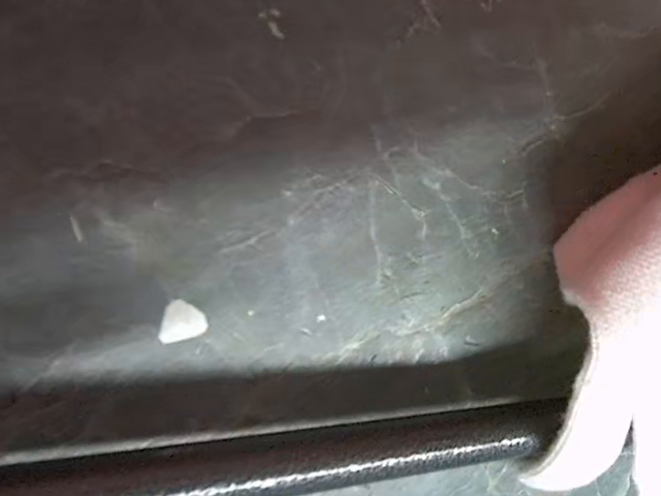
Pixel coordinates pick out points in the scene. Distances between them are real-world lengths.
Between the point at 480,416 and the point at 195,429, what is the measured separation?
2.48 inches

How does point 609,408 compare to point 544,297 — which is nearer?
point 609,408

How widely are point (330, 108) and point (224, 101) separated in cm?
2.0

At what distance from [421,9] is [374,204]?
4.2cm

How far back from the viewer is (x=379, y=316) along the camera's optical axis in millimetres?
162

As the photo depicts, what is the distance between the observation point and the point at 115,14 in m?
0.137

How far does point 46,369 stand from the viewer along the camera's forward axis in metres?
0.147

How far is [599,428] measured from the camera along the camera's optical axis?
5.87 inches

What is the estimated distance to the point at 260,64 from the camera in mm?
144

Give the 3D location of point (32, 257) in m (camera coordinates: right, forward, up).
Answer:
(-0.050, 0.143, -0.002)

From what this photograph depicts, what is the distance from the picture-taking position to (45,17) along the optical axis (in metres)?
0.135

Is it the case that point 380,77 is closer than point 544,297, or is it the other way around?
point 380,77

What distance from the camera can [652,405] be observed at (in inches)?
6.10

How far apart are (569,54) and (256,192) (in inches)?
3.22

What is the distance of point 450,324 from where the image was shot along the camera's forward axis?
16.8cm

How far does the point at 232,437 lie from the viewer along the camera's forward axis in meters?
0.150

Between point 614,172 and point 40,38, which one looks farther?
point 614,172

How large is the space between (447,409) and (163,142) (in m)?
0.088

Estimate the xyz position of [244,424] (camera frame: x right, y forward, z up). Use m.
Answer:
(-0.017, 0.160, -0.037)

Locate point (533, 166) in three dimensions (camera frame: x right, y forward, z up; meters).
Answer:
(0.051, 0.164, 0.020)

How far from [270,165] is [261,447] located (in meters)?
0.055
